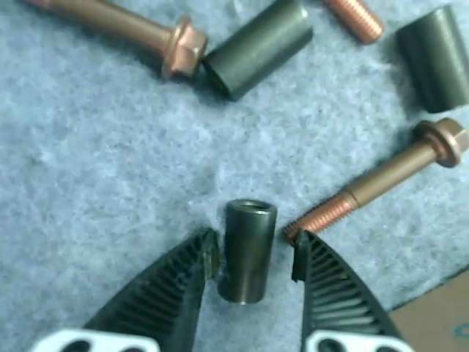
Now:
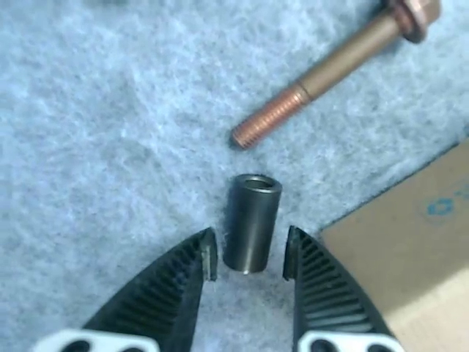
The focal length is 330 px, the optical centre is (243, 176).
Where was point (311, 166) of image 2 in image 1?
hidden
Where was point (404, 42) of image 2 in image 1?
[442, 179]
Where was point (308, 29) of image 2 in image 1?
[371, 158]
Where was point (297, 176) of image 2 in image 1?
hidden
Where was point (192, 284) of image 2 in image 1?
on the gripper
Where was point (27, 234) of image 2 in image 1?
[63, 310]
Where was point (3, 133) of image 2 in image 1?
[72, 206]
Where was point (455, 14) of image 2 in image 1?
out of view
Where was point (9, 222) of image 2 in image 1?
[47, 296]
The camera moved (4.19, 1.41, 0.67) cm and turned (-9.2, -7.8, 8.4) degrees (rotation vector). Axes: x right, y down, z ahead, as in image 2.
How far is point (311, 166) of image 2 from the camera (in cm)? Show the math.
In image 1: hidden, so can't triangulate
Estimated depth ~ 12.7 cm
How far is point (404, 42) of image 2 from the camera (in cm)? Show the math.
In image 1: (442, 179)
Lens distortion: small
With the camera's turn undone = (442, 179) rotated by (9.2, 7.8, -8.4) degrees = (508, 87)
Shift in x = 508 - 404 = 104 px
Pixels from centre = 508 - 243 = 265 px
Depth = (focal length * move right - pixels from centre * move ahead) / shift = (330 * 4.19 - 265 * 0.67) / 104 = (1382.7 - 177.55) / 104 = 1205.15 / 104 = 11.6 cm
